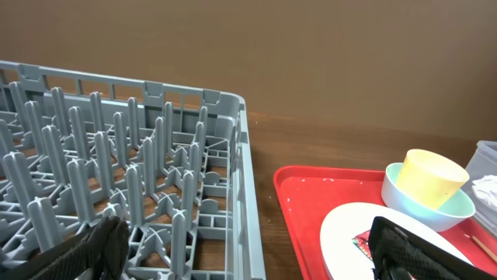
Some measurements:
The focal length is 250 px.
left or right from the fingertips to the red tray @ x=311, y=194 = right
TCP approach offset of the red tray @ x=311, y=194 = 24cm
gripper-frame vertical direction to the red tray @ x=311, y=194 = down
